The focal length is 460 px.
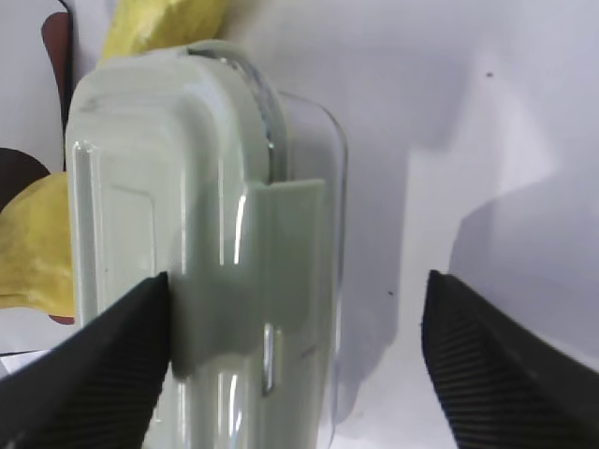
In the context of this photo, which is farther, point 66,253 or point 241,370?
point 66,253

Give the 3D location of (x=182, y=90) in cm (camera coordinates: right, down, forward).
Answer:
(-2.8, -2.8, 10.9)

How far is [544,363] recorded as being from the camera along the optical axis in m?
0.078

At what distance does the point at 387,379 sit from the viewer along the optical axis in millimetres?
150

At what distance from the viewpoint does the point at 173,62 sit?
0.112m

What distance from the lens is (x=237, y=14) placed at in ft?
0.637

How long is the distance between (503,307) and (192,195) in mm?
86

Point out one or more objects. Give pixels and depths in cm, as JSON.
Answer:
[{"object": "lid", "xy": [187, 234], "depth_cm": 10.4}]

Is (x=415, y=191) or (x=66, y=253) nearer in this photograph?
(x=415, y=191)

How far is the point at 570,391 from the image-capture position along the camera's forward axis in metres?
0.069

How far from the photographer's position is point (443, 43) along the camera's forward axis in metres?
0.132

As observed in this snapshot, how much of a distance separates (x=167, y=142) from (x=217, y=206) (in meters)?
0.020

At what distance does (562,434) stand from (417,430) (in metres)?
0.090

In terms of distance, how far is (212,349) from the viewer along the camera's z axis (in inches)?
4.16

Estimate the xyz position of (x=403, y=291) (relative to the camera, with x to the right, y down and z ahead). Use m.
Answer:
(0.032, 0.026, 0.144)

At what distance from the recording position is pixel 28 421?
61 millimetres

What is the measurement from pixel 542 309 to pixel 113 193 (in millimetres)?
118
